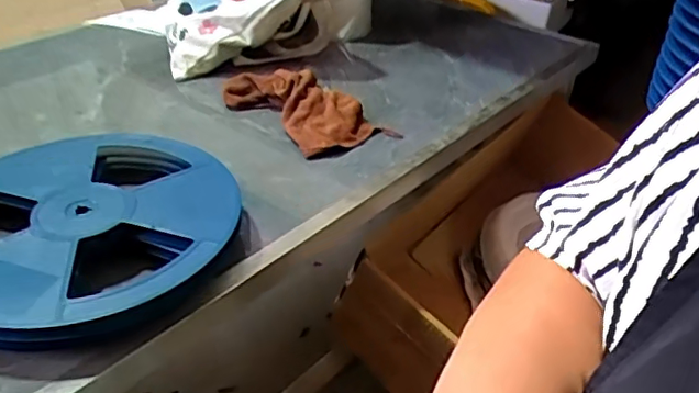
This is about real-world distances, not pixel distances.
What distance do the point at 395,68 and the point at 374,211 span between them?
35.5 cm

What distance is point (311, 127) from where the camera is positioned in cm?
86.5

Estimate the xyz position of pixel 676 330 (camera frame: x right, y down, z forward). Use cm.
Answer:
(11.6, 4.8, 22.4)

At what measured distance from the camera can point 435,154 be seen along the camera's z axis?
0.859 meters

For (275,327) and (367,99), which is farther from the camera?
(275,327)

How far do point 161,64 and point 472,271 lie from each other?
2.093 feet

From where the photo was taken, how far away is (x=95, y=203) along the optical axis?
66.5 cm

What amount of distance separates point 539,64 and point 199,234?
726mm

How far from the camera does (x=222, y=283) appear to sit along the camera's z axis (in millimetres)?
634

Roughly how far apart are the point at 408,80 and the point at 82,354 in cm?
64.0

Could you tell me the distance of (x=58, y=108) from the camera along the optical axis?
2.997 ft

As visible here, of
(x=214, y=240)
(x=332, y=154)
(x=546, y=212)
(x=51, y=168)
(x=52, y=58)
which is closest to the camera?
(x=546, y=212)

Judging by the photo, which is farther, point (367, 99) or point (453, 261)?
point (453, 261)

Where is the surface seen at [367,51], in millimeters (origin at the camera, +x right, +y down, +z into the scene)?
(33, -263, 1139)

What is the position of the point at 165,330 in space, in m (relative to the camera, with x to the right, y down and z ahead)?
(-0.171, 0.125, 0.586)

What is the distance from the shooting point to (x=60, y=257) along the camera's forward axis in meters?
0.600

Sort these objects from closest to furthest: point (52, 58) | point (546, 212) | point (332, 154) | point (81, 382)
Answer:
point (546, 212), point (81, 382), point (332, 154), point (52, 58)

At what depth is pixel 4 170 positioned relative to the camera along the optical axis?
694 millimetres

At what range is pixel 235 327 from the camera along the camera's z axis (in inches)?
41.35

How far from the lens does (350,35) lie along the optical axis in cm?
112.9

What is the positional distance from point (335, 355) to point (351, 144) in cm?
33.0

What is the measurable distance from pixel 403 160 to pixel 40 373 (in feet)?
1.619

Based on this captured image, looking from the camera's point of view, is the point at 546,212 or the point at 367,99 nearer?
the point at 546,212
